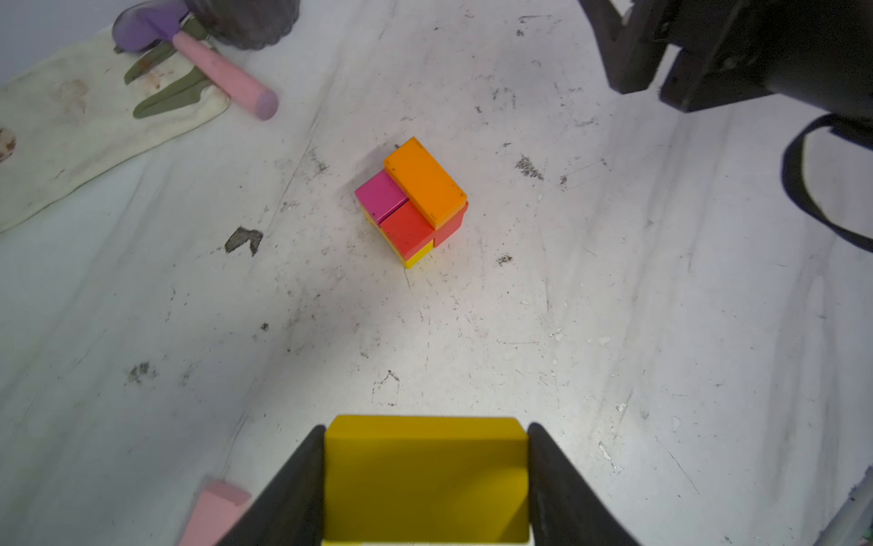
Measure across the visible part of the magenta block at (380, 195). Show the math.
Physical size ≈ 2.9 cm
Edges: (368, 180), (393, 212)
Apparent size = √((393 − 368)² + (212 − 180)²) = 41 px
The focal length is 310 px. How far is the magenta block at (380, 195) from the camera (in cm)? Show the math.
Depth = focal length × physical size ÷ apparent size = 310 × 2.9 ÷ 41 = 21.9 cm
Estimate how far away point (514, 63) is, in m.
0.303
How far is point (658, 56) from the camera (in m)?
0.137
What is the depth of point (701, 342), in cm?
24.4
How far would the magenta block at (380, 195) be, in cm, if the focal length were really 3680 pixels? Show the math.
Depth = focal length × physical size ÷ apparent size = 3680 × 2.9 ÷ 41 = 260.3 cm
